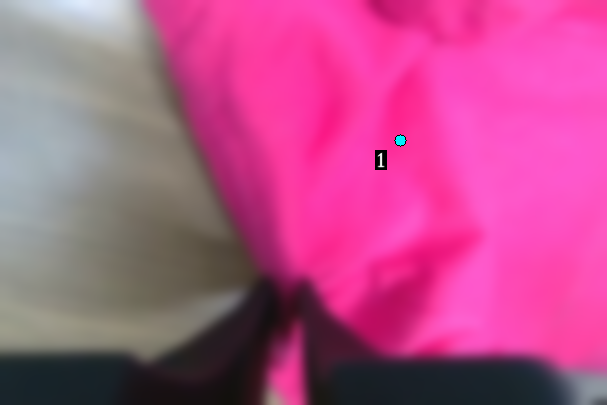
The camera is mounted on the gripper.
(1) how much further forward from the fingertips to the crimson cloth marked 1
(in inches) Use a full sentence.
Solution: For the fingertips to be even with the crimson cloth marked 1, the arm must advance 1.4 in.
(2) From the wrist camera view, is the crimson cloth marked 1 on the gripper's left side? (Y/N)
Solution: N
